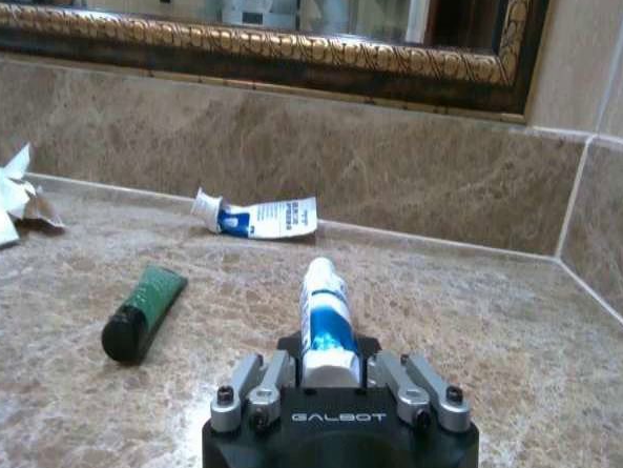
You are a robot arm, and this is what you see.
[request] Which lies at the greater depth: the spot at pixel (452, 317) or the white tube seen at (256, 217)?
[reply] That would be the white tube seen at (256, 217).
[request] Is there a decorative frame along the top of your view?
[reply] Yes, there is.
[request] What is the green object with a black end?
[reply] A squeezable tube.
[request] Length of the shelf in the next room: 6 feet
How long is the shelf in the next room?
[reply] 6 feet.
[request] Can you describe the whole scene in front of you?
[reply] I see a mottled brown stone counter with a few squeezable tubes lying on it and some crumpled white material at the left edge. My gripper, labelled GALBOT, is at the bottom, with a blue and white tube at its jaws. Behind the counter are a stone backsplash and an ornate gold and dark frame.
